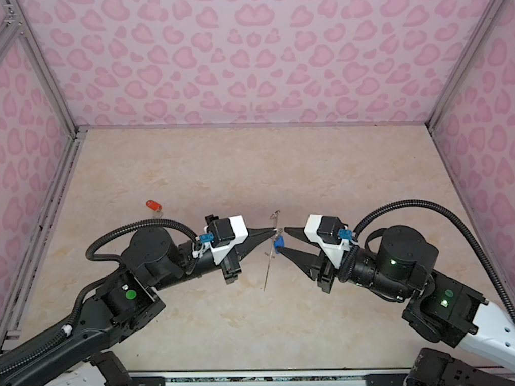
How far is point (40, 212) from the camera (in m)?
1.082
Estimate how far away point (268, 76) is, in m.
1.120
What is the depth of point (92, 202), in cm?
105.2
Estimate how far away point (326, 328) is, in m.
0.836
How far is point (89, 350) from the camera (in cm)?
50.4
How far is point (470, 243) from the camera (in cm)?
50.7
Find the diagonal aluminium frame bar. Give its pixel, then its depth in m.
(9, 28), 0.900 m
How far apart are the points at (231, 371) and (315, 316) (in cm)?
21.7
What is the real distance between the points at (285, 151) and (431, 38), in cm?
50.8
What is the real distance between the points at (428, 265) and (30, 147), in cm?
100.0
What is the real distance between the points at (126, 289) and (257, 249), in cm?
21.3
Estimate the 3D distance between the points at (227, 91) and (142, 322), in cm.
77.1
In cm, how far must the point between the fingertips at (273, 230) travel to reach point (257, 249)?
4.3
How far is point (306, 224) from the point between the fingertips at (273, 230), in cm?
7.7
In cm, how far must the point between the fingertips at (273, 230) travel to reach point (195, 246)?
15.6
